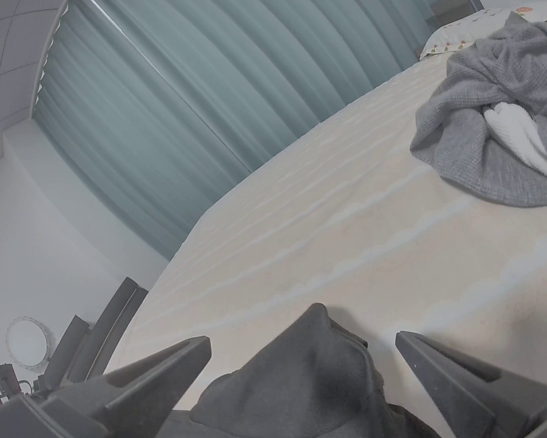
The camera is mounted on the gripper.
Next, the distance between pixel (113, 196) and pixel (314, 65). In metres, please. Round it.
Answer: 2.26 metres
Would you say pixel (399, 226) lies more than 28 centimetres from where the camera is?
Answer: No
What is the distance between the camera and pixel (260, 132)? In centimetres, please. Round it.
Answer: 133 centimetres
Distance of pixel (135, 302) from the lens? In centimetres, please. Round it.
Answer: 182 centimetres
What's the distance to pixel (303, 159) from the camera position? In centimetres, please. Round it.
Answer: 60 centimetres
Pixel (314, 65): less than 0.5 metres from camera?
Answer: No
